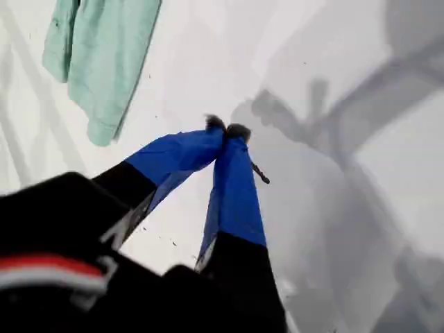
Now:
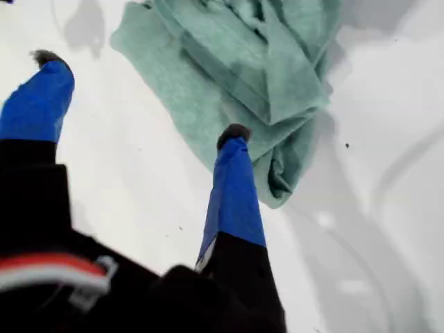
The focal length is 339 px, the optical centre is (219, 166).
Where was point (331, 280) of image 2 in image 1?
[269, 115]
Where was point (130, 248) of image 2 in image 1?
[74, 128]
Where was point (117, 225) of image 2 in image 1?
[61, 102]
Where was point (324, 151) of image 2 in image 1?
out of view
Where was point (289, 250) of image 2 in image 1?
[217, 82]
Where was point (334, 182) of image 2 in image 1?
out of view
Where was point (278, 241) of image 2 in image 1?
[204, 70]
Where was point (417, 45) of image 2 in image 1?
out of view
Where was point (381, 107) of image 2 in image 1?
out of view
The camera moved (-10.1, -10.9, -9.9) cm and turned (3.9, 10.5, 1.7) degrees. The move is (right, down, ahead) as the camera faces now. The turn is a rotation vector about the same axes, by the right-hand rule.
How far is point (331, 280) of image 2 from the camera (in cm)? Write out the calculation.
Same point in image 1: (269, 115)
Lens distortion: small
Without the rotation = (269, 115) rotated by (-3.9, -10.5, -1.7) degrees = (205, 138)
Disparity in y = 138 − 280 = -142 px
Pixels from centre = 138 − 166 = -28 px
Depth = (focal length × move down − pixels from centre × move ahead) ÷ disparity = (339 × (-10.9) − (-28) × (-9.9)) ÷ (-142) = (-3695.1 − 277.2) ÷ (-142) = -3972.3 ÷ (-142) = 28.0 cm
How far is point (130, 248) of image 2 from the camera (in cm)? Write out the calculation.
Same point in image 1: (74, 128)
Lens distortion: small
Without the rotation = (74, 128) rotated by (-3.9, -10.5, -1.7) degrees = (-7, 154)
Disparity in x = -7 − 130 = -137 px
Pixels from centre = -7 − 219 = -226 px
Depth = (focal length × move right − pixels from centre × move ahead) ÷ disparity = (339 × (-10.1) − (-226) × (-9.9)) ÷ (-137) = (-3423.9 − 2237.4) ÷ (-137) = -5661.3 ÷ (-137) = 41.3 cm
